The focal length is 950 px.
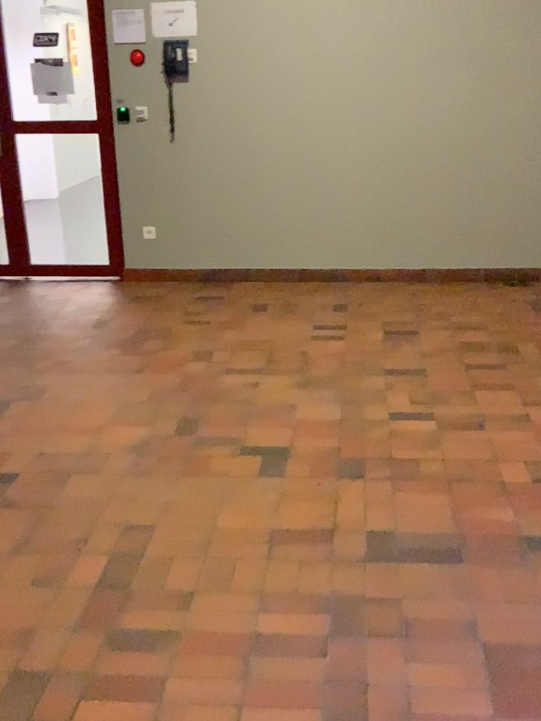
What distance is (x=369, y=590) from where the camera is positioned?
2809mm

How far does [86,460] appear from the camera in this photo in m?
3.75

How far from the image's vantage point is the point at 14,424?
415cm

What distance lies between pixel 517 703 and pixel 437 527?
3.00 ft

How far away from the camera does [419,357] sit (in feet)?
16.1

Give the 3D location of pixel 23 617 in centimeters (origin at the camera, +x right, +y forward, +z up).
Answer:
(-70, 270, -73)

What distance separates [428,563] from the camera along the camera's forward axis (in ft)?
9.68

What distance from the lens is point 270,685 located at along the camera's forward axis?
94.0 inches

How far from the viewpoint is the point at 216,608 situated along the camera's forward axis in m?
2.73

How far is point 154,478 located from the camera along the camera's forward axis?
358 centimetres

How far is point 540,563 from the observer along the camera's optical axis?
2.93 meters

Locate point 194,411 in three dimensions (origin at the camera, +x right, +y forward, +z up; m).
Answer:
(-0.34, 4.26, -0.23)

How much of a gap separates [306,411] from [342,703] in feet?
6.59

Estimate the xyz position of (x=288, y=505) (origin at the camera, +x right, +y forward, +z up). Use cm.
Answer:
(6, 335, -51)
